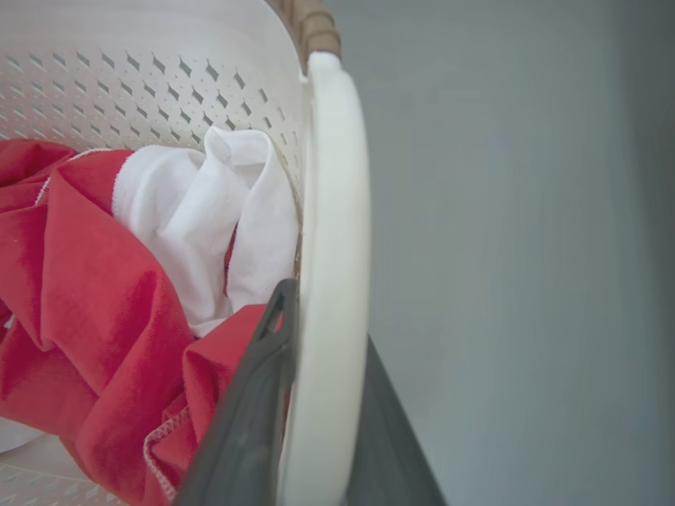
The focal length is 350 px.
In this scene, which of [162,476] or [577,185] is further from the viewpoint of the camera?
[577,185]

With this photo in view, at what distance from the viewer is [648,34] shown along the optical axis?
9.86 inches

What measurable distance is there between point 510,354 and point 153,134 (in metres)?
0.238

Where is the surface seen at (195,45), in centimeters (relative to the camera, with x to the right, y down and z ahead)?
(-6.0, -8.8, 14.4)

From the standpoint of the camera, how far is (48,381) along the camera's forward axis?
14.1cm

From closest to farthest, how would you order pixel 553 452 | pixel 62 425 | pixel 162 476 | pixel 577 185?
1. pixel 162 476
2. pixel 62 425
3. pixel 553 452
4. pixel 577 185

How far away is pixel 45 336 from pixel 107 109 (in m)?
0.126

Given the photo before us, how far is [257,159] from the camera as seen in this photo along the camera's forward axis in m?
0.158

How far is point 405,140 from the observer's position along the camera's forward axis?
0.235 metres

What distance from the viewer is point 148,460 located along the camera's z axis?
0.378ft

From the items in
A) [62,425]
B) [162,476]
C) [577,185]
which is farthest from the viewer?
[577,185]

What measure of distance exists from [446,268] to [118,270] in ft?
0.566

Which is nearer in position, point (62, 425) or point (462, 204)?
point (62, 425)

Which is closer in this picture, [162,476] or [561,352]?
[162,476]

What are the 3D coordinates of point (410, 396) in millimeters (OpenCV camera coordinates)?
(42, 82, 189)

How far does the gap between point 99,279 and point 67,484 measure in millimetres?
140

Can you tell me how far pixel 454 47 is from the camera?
0.255 metres

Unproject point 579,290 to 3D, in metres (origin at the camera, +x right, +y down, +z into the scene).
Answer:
(0.143, 0.022, 0.202)

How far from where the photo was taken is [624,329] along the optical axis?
193 millimetres

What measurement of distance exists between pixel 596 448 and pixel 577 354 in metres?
0.050

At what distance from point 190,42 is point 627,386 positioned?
28.0cm

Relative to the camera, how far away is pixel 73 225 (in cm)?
13.3

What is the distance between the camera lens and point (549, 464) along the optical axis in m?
0.174
